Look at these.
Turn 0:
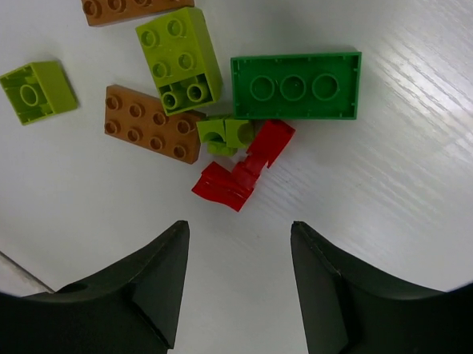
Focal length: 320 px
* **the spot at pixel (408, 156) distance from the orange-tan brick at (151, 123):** 14.7 cm
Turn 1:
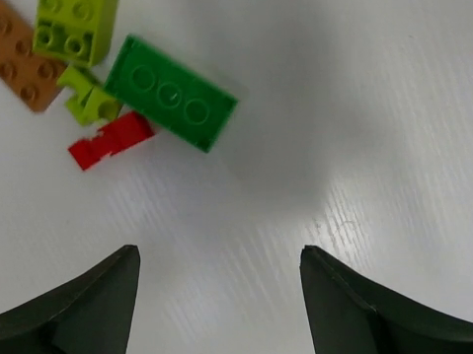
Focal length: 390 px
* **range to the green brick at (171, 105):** 20.1 cm
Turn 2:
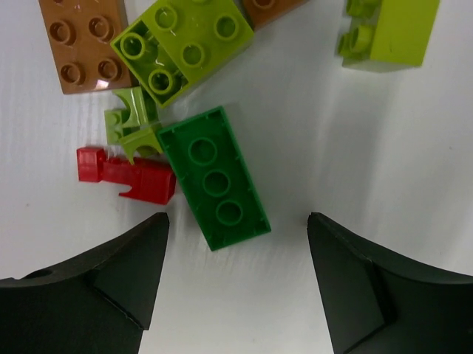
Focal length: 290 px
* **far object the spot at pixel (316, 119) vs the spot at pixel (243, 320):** The spot at pixel (243, 320)
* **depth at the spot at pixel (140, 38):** 10.7 cm
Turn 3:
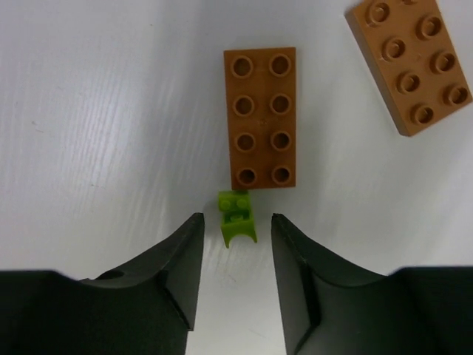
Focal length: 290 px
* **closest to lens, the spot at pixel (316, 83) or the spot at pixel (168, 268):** The spot at pixel (168, 268)
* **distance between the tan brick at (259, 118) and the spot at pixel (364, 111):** 5.1 cm
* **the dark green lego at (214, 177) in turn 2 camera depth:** 13.6 cm
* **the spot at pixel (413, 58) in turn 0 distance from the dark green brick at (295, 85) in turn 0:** 5.6 cm
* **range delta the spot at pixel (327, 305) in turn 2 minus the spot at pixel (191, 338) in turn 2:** -5.3 cm
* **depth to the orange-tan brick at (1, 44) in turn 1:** 20.3 cm
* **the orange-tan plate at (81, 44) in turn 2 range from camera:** 12.0 cm
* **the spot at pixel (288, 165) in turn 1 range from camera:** 21.1 cm
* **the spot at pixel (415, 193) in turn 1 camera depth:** 20.8 cm
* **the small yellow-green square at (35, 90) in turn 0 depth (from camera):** 19.5 cm
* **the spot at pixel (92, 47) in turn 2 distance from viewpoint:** 12.0 cm
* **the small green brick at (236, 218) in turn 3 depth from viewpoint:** 14.6 cm
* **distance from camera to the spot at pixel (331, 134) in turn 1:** 20.5 cm
